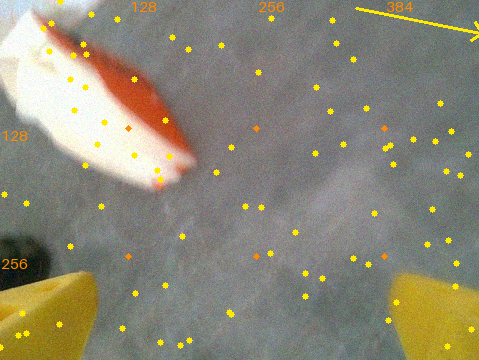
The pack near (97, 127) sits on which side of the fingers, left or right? left
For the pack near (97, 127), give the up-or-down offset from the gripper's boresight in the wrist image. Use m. up: 0.006
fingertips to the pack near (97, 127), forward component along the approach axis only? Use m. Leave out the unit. 0.158
